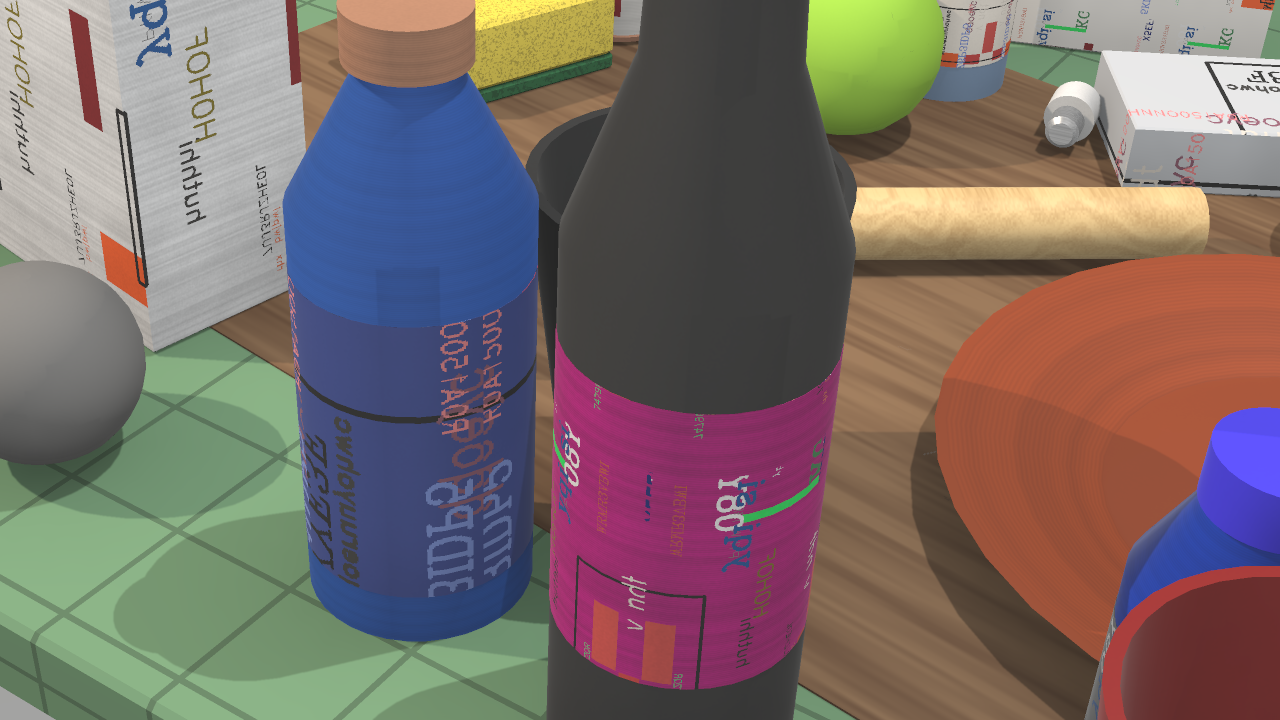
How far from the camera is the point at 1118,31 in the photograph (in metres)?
0.77

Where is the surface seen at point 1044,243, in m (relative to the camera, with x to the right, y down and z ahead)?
(0.137, -0.039, 0.616)

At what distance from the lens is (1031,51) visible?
77.3 cm

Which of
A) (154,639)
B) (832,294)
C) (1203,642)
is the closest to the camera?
(1203,642)

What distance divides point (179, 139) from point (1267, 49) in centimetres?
48.3

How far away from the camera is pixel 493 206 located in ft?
1.34

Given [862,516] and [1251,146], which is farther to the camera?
[1251,146]

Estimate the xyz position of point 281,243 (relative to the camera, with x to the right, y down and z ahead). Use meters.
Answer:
(-0.114, -0.037, 0.581)

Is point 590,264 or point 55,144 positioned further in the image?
point 55,144

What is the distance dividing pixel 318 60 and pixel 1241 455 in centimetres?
47.5

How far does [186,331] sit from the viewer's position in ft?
1.86

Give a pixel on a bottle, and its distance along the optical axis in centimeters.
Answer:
[414, 332], 41.0 centimeters

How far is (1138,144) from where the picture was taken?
2.180ft

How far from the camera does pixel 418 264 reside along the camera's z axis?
40.0cm

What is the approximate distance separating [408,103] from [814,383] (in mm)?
109

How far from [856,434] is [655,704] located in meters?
0.16

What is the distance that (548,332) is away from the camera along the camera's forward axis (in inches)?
18.56

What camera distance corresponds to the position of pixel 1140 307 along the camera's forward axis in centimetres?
58.4
